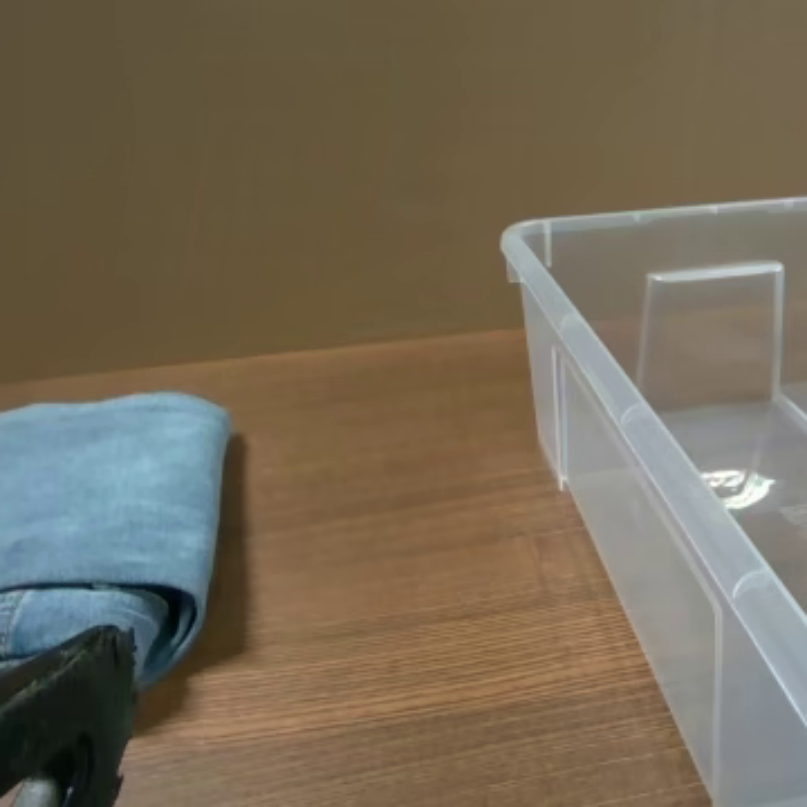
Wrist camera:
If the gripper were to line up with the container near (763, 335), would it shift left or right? right
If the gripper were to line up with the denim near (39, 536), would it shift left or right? left
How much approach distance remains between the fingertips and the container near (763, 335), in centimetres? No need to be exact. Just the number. 38
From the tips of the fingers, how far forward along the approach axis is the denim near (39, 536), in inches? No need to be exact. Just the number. 8
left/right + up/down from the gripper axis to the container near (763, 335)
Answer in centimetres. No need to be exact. 17 to the right, 10 down
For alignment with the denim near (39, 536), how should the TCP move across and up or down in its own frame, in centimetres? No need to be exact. 21 to the left, 13 down
